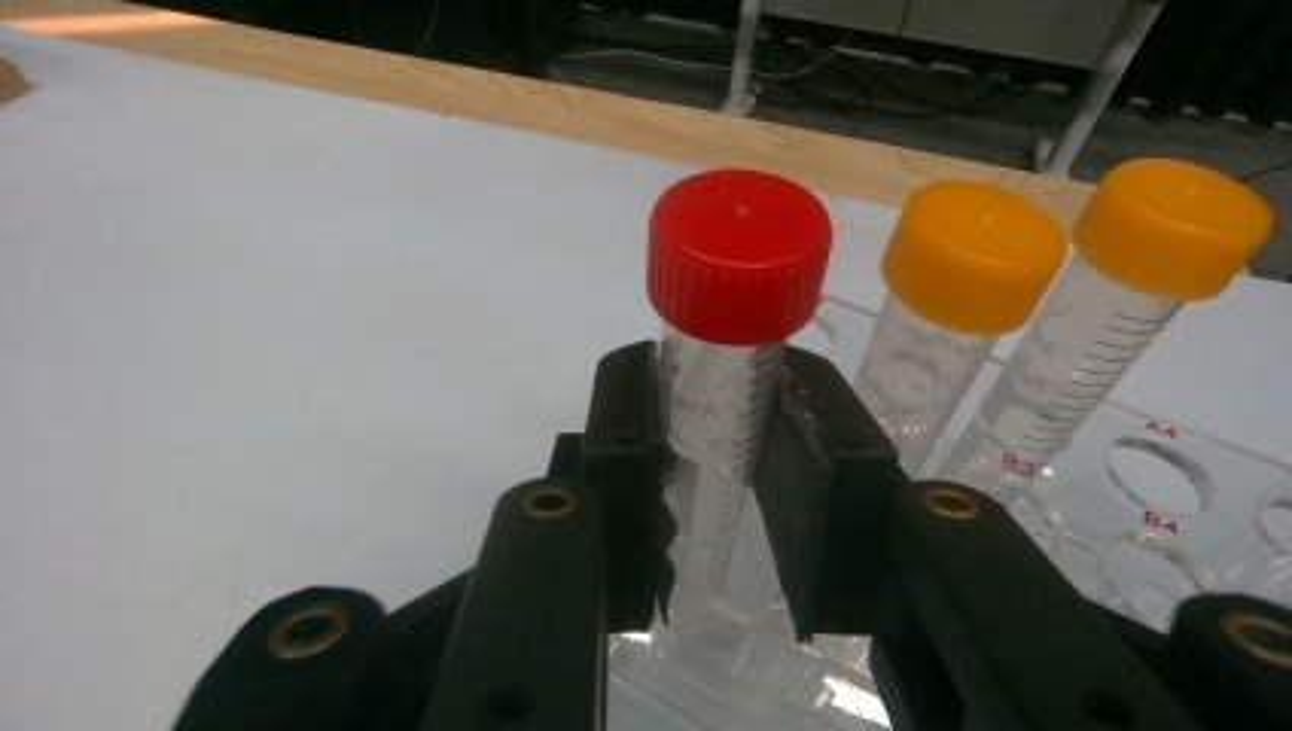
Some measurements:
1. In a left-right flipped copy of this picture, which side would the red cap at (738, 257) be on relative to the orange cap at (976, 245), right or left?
right
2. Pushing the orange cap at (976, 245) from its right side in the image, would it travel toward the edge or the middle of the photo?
the middle
